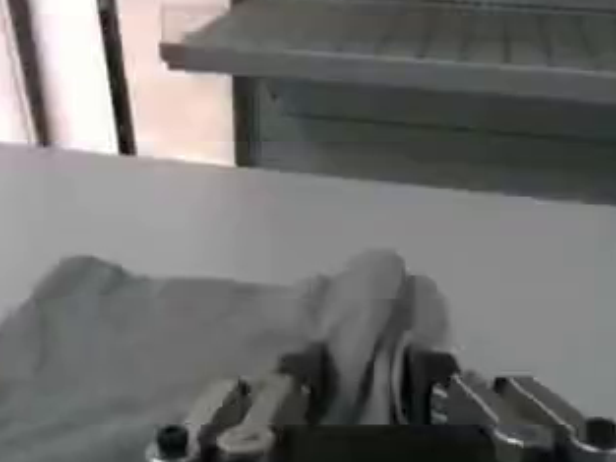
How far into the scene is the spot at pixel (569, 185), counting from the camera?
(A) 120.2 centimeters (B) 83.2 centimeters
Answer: (A)
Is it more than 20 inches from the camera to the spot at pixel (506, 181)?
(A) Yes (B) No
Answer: (A)
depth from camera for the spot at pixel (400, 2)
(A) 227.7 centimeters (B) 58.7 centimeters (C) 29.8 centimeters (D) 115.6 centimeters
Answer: (D)
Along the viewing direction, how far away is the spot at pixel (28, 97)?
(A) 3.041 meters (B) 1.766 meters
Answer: (B)
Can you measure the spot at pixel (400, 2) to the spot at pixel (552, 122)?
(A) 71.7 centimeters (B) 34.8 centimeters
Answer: (B)
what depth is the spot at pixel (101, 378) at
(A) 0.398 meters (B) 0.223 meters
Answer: (B)
